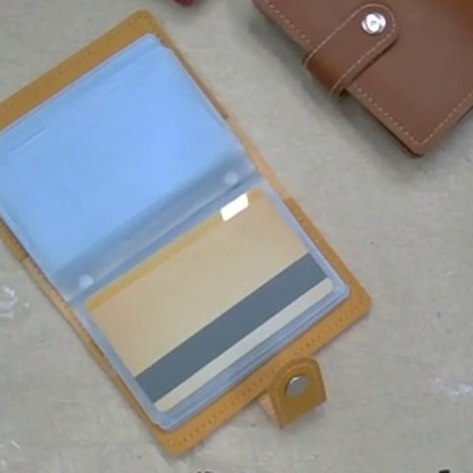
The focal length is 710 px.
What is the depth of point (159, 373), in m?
0.28
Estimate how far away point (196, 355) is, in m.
0.28
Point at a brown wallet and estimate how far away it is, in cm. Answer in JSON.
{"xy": [404, 38], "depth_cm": 29.3}
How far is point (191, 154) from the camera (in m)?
0.29
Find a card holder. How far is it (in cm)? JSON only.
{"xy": [122, 185], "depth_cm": 28.1}
